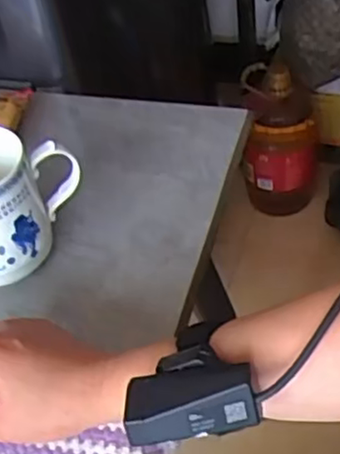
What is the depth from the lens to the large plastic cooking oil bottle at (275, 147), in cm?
129.6
